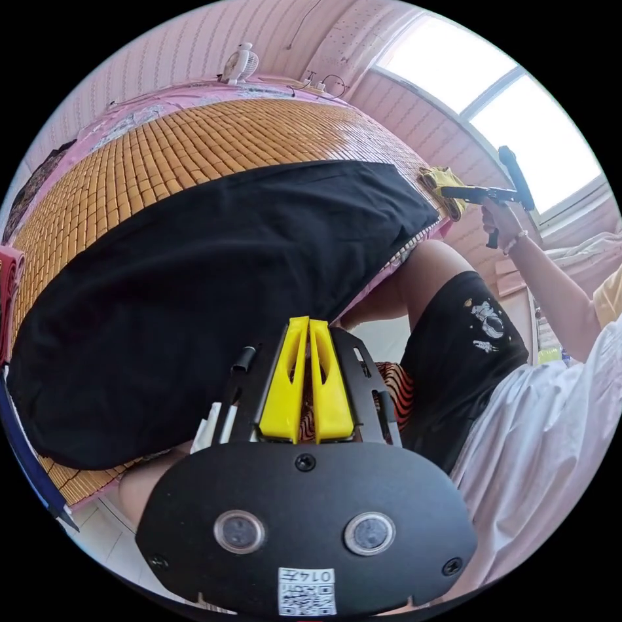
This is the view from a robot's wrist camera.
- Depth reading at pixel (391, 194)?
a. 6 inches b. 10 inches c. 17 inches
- c
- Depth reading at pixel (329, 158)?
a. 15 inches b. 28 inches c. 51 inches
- a
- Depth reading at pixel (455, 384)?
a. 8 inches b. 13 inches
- a
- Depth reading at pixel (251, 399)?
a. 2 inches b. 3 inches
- b
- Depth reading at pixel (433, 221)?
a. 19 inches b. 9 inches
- a
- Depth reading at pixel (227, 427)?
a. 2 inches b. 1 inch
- a
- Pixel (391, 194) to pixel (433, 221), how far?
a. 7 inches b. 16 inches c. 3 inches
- a
